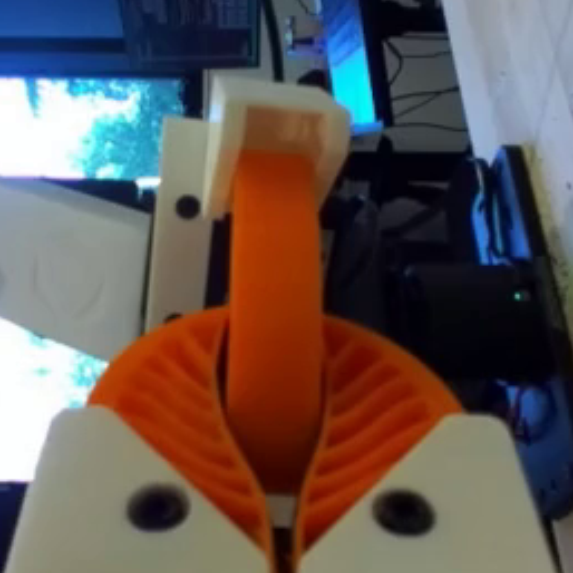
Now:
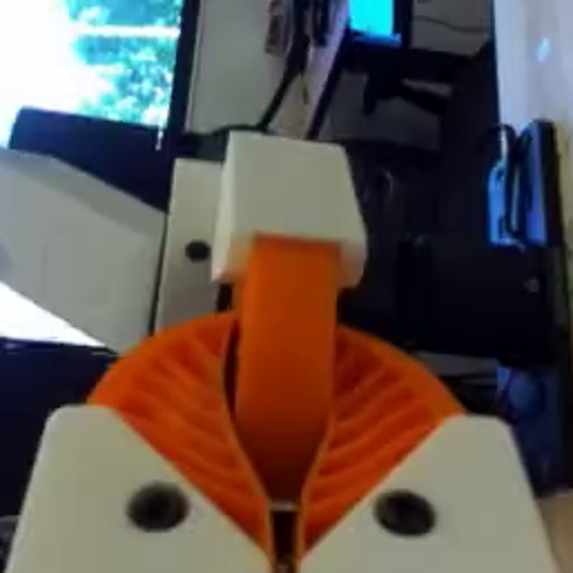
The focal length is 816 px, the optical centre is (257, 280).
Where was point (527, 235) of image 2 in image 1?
[512, 253]
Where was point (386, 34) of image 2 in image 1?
[370, 121]
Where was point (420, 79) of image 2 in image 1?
[421, 179]
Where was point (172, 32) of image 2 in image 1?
hidden
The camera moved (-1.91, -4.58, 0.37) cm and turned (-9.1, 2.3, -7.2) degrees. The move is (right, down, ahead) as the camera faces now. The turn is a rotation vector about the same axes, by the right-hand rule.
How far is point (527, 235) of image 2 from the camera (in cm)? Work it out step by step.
In image 1: (512, 253)
Lens distortion: small
Without the rotation = (512, 253) rotated by (9.1, -2.3, 7.2) degrees = (490, 153)
Disparity in y = 153 - 235 = -82 px
Pixels from centre = 153 - 280 = -127 px
Depth = (focal length * move down - pixels from centre * move ahead) / disparity = (816 * (-4.58) - (-127) * 0.37) / (-82) = (-3737.28 - (-46.99)) / (-82) = -3690.29 / (-82) = 45.0 cm
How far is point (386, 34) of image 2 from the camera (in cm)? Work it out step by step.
In image 1: (370, 121)
Lens distortion: small
Without the rotation = (370, 121) rotated by (9.1, -2.3, 7.2) degrees = (369, -3)
Disparity in y = -3 - 34 = -37 px
Pixels from centre = -3 - 280 = -283 px
Depth = (focal length * move down - pixels from centre * move ahead) / disparity = (816 * (-4.58) - (-283) * 0.37) / (-37) = (-3737.28 - (-104.71)) / (-37) = -3632.57 / (-37) = 98.2 cm
